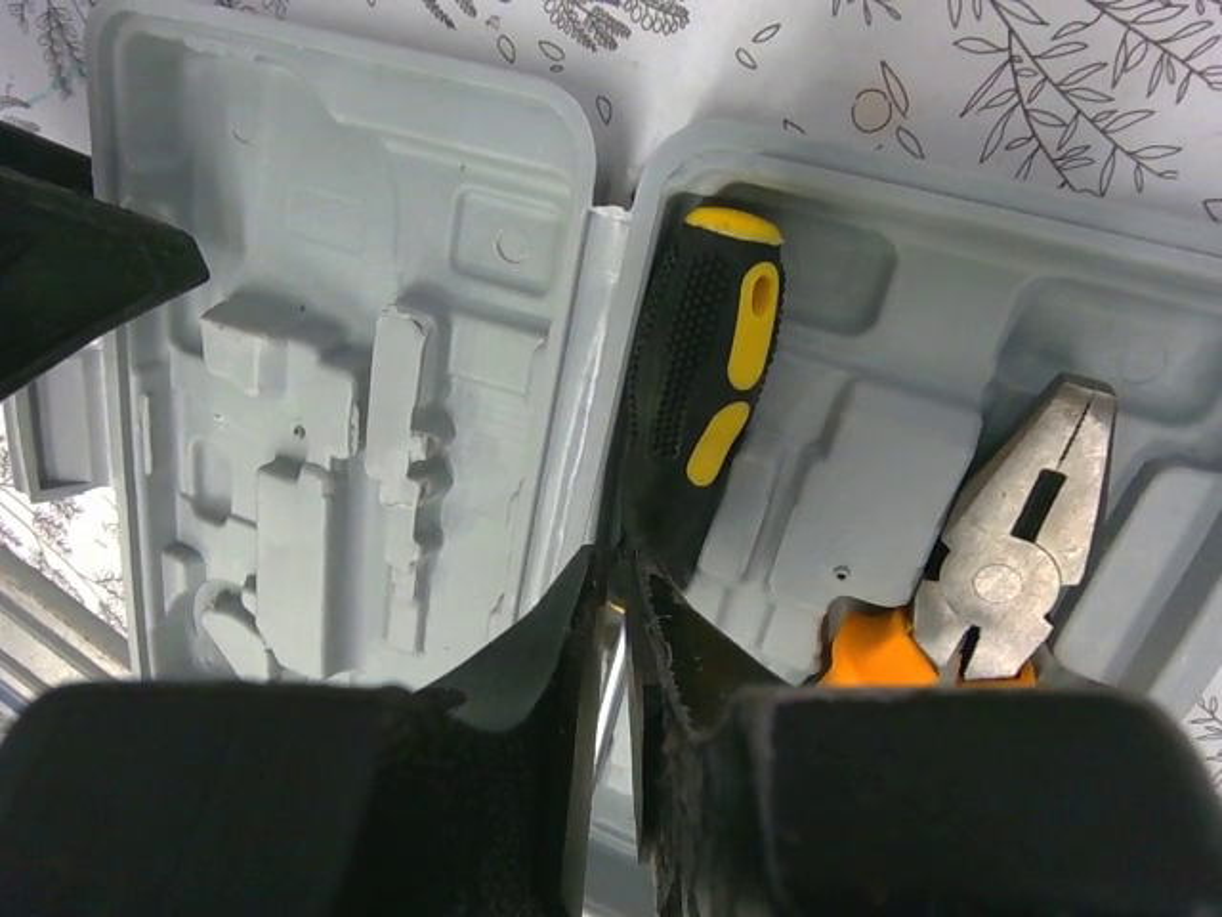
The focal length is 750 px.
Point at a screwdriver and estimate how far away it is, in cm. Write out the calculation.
Position in the image: (711, 310)
Edges: (626, 375), (753, 410)
Size in the image = sqrt((753 - 626)^2 + (410 - 375)^2) = 132 px
Actual size ≈ 2.5 cm
Depth = focal length * actual size / size in the image = 750 * 2.5 / 132 = 14.2 cm
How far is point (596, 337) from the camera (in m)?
0.150
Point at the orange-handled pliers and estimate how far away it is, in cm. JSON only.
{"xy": [1020, 526], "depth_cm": 13.3}
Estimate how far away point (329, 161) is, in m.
0.176
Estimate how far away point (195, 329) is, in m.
0.203
